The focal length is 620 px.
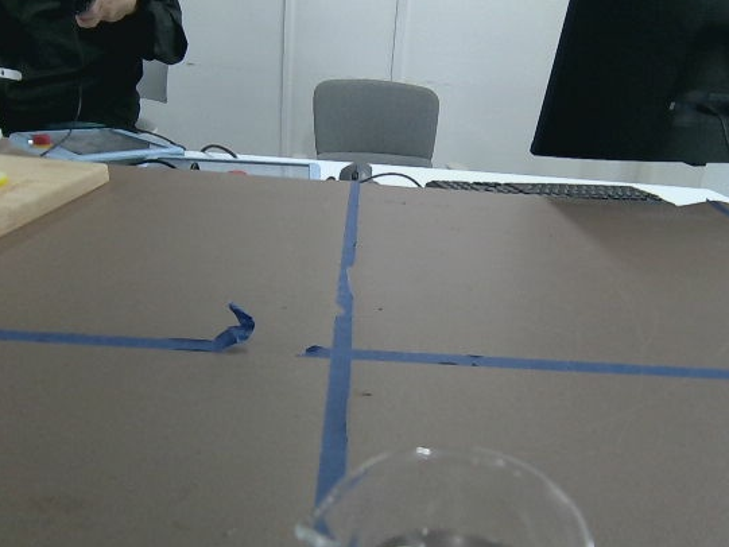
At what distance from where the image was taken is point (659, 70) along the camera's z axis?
2.397ft

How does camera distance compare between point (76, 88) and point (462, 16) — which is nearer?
point (76, 88)

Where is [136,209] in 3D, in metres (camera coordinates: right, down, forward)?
(-0.188, -0.053, 0.522)

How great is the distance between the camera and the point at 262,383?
10.94 inches

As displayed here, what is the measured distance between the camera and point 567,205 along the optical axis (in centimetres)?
65.7

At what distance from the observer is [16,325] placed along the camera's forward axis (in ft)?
1.028

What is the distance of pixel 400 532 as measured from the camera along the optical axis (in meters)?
0.191

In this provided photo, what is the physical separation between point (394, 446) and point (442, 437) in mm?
22

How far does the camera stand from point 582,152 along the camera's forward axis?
755 millimetres

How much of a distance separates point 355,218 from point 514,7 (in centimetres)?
218.6

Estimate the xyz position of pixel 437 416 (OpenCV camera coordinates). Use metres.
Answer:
(0.031, 0.061, 0.261)

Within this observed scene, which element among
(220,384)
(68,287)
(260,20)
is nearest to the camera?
(220,384)

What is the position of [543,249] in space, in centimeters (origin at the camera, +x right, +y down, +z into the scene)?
(14.5, -1.9, 50.1)

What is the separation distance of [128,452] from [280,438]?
0.055m

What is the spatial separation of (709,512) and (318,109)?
2.037 meters

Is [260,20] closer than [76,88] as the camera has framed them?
No

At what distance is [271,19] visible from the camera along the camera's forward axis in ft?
7.850

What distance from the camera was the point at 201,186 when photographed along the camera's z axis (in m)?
0.614

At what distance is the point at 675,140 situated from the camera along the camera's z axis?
0.788 metres

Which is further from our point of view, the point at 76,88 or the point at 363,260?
the point at 76,88

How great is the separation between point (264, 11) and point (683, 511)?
246.7 cm

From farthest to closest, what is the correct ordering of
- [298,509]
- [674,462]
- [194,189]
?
[194,189] → [674,462] → [298,509]

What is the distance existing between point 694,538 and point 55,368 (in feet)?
0.856
